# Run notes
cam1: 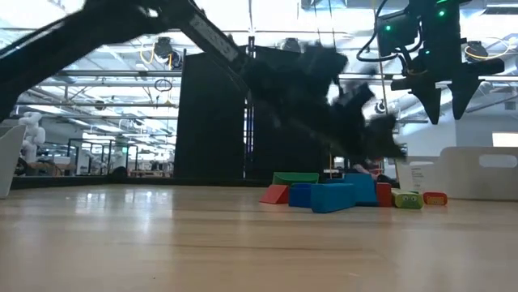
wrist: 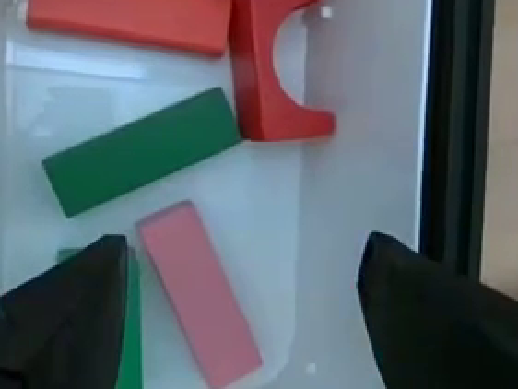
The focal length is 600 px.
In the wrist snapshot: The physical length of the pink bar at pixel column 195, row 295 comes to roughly 0.08 m.
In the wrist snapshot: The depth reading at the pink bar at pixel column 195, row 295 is 0.24 m.
